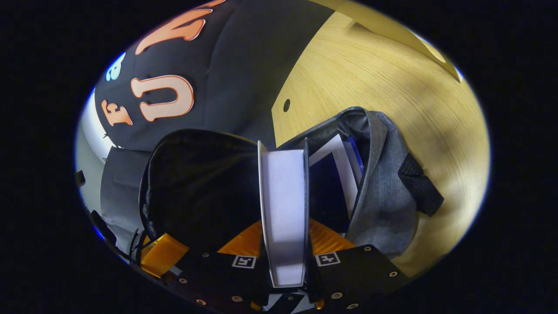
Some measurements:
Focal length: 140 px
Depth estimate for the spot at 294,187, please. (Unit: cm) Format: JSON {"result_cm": 11}
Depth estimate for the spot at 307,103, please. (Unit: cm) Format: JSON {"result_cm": 37}
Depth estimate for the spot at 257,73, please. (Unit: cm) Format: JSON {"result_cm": 45}
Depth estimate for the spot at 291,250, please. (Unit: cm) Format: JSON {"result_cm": 10}
